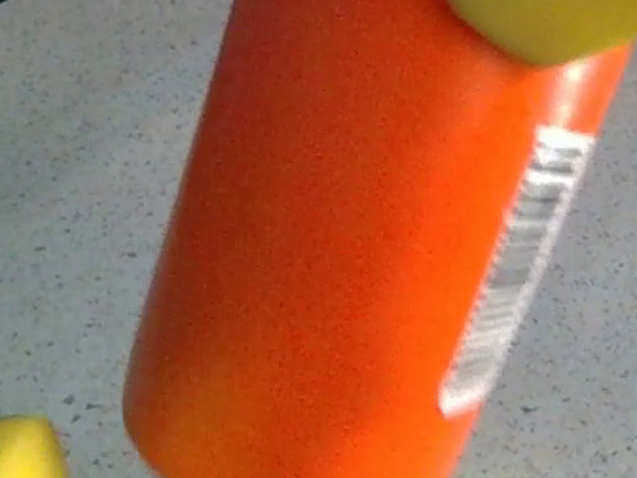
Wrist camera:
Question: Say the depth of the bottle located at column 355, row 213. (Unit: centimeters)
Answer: 8.2 centimeters

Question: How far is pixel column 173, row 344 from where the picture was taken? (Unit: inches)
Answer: 3.9 inches

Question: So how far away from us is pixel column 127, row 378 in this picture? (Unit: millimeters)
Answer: 109 millimeters

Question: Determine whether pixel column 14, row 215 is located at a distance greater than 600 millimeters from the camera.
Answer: no

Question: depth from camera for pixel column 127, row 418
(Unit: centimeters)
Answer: 10.8 centimeters

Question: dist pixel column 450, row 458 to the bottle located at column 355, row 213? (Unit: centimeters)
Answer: 4.2 centimeters

